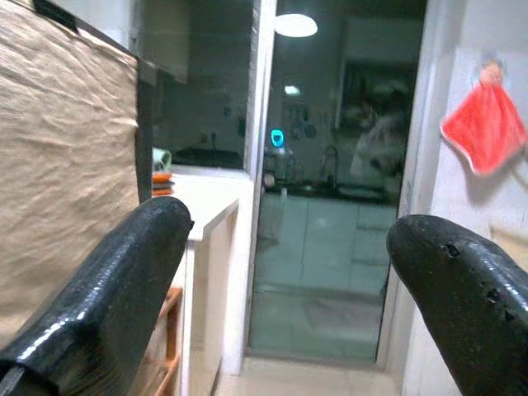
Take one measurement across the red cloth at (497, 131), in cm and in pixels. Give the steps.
Actual size ≈ 21.5 cm
Edges: (466, 96), (516, 152)
Apparent size = √((516 - 466)² + (152 - 96)²) = 75 px
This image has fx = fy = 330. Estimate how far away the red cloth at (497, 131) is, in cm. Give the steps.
Distance = focal length × actual size / apparent size = 330 × 21.5 / 75 = 94.6 cm
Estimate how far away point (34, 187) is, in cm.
34.1
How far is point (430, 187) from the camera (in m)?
1.072
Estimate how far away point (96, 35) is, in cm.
42.2
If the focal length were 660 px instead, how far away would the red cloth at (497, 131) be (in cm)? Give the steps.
Distance = focal length × actual size / apparent size = 660 × 21.5 / 75 = 189.2 cm
